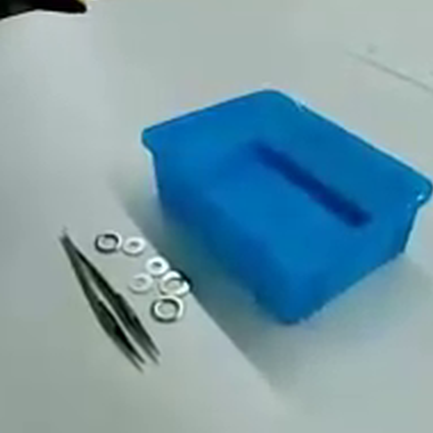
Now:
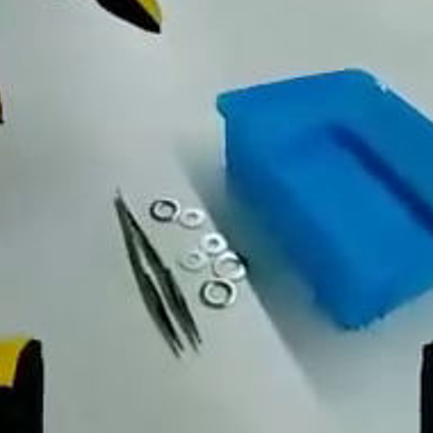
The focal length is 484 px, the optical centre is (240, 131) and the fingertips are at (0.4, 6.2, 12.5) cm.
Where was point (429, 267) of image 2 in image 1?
[357, 259]
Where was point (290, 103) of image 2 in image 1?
[212, 129]
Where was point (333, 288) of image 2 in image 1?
[271, 290]
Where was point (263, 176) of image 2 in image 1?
[194, 199]
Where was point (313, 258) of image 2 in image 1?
[249, 266]
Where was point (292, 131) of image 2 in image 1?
[217, 154]
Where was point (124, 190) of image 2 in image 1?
[69, 229]
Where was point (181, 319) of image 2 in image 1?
[138, 336]
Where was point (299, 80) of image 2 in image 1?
[218, 106]
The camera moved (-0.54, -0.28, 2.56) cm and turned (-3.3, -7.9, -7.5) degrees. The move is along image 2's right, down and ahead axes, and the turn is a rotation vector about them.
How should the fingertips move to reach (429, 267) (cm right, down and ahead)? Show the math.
In image 1: (357, 259)
Lens distortion: too large to triangulate
Estimated depth ~ 21.6 cm
Right of the camera ~ 9.2 cm
Down from the camera ~ 6.6 cm
From the fingertips = (right, down, depth) - fingertips = (9.2, 6.6, 21.6) - (0.4, 6.2, 12.5) = (8.8, 0.4, 9.1) cm
If I closed now, would that point be between the fingertips? no
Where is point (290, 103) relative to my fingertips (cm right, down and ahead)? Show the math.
In image 1: (212, 129)
Lens distortion: small
Without the rotation = (212, 129) rotated by (3.3, 7.9, 7.5) degrees = (281, 102)
Parallax in x = 281 - 290 = -9 px, too small to triangulate
Estimated depth ~ 34.0 cm
Right of the camera = (x - centre x) * depth / focal length = (290 - 240) * 34.0 / 484 = 3.5 cm
Down from the camera = (y - centre y) * depth / focal length = (103 - 131) * 34.0 / 484 = -2.0 cm
From the fingertips = (right, down, depth) - fingertips = (3.5, -2.0, 34.0) - (0.4, 6.2, 12.5) = (3.1, -8.2, 21.5) cm
If I closed now, would that point be between the fingertips? no
